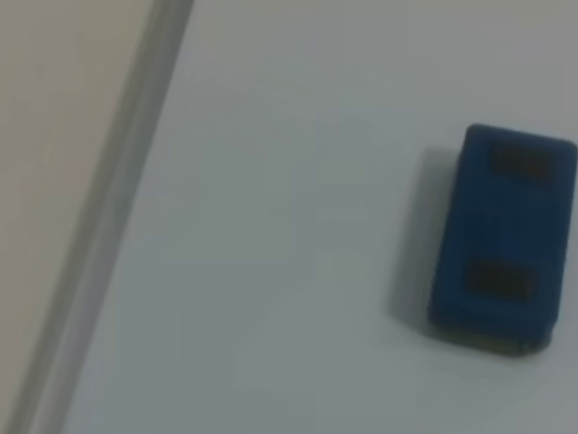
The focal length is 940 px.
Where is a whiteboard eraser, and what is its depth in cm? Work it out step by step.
Location: (505, 237)
Opposite edges: (443, 229), (566, 253)
Size in the image = √((566 - 443)² + (253 - 229)²) = 125 px
Real size ≈ 5.3 cm
Depth = focal length × real size / size in the image = 940 × 5.3 / 125 = 39.9 cm
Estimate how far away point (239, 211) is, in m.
0.438
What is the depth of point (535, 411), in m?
0.382
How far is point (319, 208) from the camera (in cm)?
43.7
